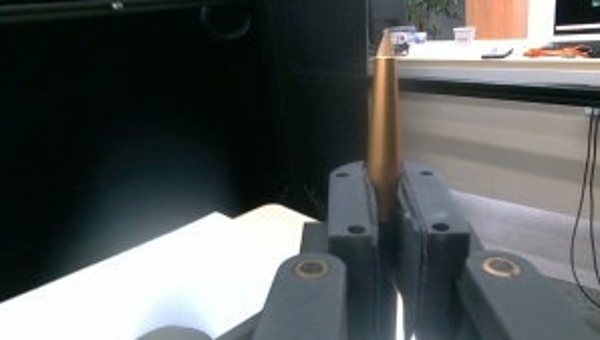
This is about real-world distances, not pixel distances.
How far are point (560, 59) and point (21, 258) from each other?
5.315ft

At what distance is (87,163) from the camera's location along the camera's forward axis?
4.498 feet

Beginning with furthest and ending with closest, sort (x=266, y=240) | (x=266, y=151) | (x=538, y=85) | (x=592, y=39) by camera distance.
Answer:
(x=266, y=151) > (x=592, y=39) > (x=538, y=85) > (x=266, y=240)

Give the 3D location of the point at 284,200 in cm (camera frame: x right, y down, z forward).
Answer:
(-5.5, 12.1, 176.8)

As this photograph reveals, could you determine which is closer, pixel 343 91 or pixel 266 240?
pixel 266 240

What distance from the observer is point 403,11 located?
7.404 ft

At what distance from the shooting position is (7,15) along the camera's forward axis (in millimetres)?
1184

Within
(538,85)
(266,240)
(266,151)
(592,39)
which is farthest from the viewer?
(266,151)

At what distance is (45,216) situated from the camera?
1324 millimetres

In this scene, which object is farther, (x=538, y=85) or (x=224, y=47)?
(x=224, y=47)

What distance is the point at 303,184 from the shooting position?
5.739 ft

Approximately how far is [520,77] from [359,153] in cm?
57.1

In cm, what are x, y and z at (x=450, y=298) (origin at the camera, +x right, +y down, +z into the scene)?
(2.7, 2.3, 7.5)

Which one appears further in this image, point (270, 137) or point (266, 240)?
point (270, 137)

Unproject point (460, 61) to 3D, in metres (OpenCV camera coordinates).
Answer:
(0.529, -0.359, 1.396)

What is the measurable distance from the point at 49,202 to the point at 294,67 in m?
0.875

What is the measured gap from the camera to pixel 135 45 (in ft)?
4.591

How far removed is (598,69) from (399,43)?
995 mm

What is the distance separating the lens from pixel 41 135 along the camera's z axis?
1286 millimetres

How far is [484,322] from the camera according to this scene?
6.0cm

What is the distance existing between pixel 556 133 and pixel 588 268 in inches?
19.21

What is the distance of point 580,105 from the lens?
863mm

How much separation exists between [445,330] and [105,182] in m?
1.476
